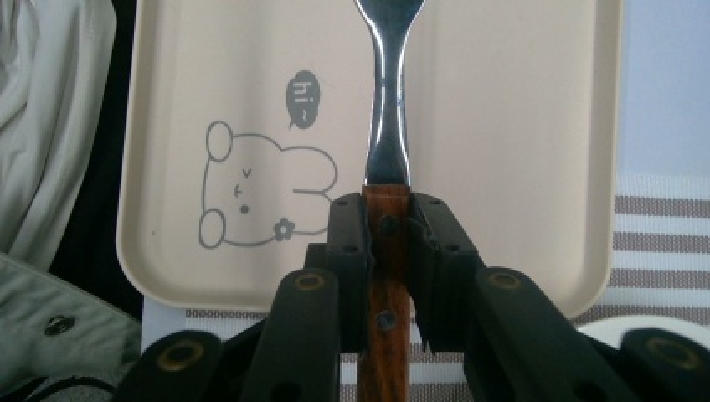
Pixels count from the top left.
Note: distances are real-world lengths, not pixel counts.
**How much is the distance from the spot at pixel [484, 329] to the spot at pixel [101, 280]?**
~28.3 centimetres

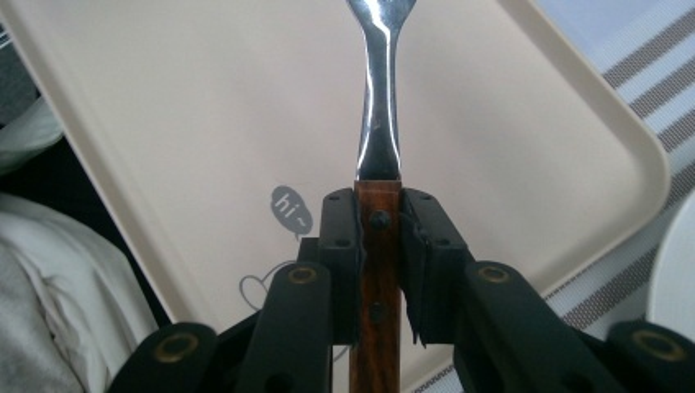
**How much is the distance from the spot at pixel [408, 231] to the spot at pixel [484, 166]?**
~14.0 centimetres

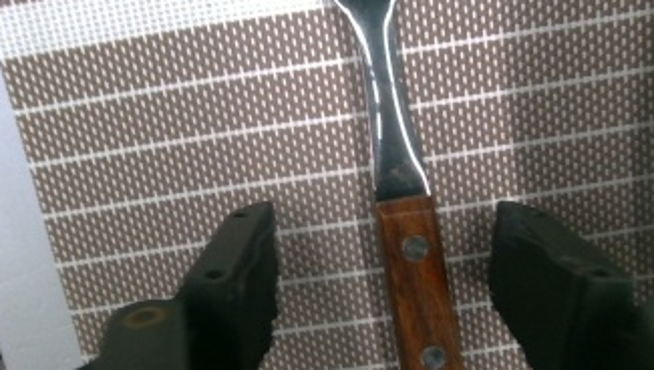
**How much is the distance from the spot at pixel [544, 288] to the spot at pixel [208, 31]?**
~8.9 centimetres

